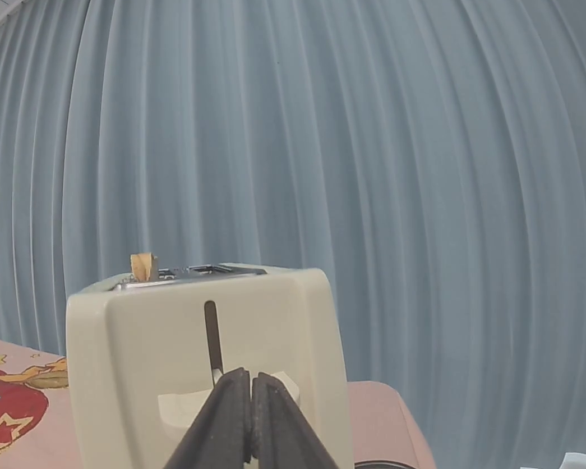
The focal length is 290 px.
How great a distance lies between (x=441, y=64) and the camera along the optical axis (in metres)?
0.771

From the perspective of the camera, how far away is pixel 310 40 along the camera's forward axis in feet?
2.748

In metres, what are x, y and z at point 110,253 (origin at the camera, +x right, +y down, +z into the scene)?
(-0.664, 0.075, 0.939)

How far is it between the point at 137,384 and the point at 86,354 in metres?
0.022

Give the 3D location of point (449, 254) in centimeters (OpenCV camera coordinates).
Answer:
(43.5, 5.6, 77.0)

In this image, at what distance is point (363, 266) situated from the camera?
0.830 metres

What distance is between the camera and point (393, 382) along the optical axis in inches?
31.63

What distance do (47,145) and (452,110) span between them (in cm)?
159.6

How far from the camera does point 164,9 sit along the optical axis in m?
0.951

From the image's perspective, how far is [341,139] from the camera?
84.2cm

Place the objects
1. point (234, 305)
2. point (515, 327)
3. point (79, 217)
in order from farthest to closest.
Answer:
point (79, 217) → point (515, 327) → point (234, 305)

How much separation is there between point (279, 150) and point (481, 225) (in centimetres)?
62.8

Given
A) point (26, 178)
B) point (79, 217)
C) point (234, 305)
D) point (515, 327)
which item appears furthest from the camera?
point (26, 178)

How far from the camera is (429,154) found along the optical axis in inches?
31.31

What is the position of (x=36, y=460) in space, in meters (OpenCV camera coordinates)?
(-0.212, 0.200, 0.151)

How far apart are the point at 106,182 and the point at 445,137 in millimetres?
1154

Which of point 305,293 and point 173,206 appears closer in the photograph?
point 305,293

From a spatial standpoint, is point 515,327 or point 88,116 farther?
point 88,116

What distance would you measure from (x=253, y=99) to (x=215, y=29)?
1.293 ft

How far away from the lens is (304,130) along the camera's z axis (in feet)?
2.792

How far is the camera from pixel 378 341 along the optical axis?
31.96 inches

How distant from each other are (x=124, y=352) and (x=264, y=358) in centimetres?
5.4

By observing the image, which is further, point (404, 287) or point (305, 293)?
point (404, 287)
